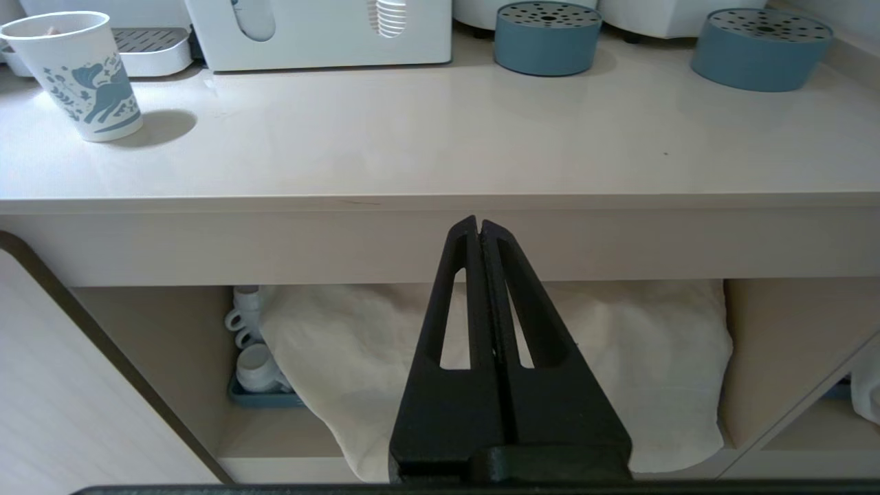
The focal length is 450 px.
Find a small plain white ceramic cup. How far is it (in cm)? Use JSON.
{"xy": [261, 379], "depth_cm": 69.5}
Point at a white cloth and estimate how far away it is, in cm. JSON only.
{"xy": [646, 325], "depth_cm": 62.6}
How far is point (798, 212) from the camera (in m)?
0.351
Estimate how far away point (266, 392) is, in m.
0.710
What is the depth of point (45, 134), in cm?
40.5
